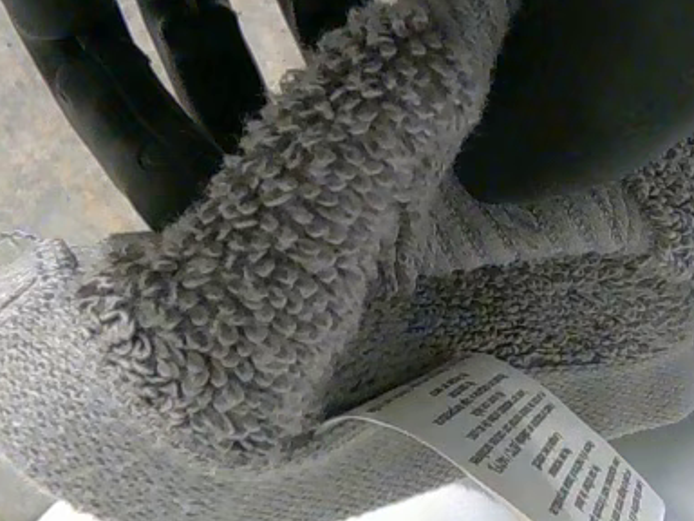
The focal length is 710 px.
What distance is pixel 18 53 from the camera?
0.543m

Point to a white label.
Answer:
(552, 483)

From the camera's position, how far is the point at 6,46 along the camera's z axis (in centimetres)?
54.0

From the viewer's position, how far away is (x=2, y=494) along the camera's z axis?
23.31 inches

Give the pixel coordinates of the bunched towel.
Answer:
(355,221)

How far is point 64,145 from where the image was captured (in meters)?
0.563

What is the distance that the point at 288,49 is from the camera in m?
0.597

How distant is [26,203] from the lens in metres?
0.562
